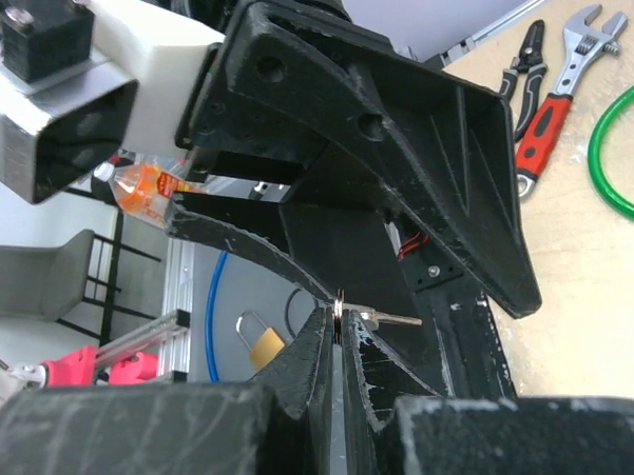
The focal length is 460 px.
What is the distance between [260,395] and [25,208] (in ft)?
9.921

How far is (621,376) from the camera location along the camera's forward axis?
381mm

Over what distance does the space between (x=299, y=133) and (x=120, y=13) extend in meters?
0.066

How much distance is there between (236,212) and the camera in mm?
186

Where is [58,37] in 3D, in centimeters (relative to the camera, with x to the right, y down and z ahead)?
(-6.9, -5.3, 12.5)

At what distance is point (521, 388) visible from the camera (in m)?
0.431

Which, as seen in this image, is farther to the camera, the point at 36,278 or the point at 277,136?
the point at 36,278

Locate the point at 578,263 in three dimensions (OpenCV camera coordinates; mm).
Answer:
(260, 26, 438)

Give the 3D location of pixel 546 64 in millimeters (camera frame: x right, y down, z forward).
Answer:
(281, -211, 541)

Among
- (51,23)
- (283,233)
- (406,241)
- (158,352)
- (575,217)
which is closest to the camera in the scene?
(51,23)

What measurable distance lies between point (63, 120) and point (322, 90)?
2.83 inches

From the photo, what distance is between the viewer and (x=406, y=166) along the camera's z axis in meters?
0.137

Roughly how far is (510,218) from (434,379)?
0.367 metres

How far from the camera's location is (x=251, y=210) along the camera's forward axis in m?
0.190

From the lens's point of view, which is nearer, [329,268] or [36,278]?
[329,268]

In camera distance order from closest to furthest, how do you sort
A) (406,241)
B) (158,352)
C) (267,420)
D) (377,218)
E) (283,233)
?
(267,420)
(283,233)
(377,218)
(406,241)
(158,352)

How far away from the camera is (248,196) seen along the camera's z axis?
0.797 metres

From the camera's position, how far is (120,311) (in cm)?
268.4

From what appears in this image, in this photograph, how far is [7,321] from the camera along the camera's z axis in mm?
2286

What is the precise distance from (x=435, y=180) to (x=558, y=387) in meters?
0.362

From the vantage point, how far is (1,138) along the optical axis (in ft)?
0.431

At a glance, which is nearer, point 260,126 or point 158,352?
point 260,126

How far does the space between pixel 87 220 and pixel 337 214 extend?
118.11 inches
